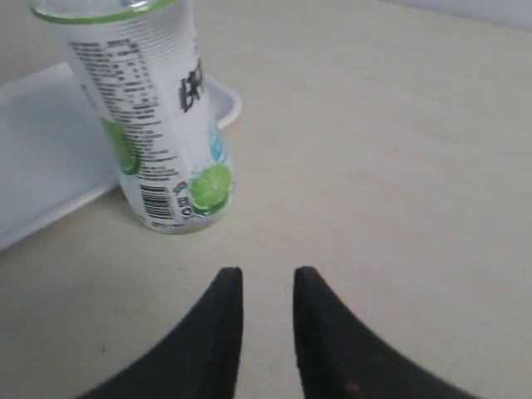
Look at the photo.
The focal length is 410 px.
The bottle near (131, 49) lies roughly 12.0 cm from the fingertips.
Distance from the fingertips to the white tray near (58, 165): 25.8 cm.
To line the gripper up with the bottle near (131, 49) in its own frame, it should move 5.7 cm left and 6.5 cm up.
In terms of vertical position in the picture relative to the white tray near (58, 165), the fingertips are further down.
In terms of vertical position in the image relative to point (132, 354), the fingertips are further up.
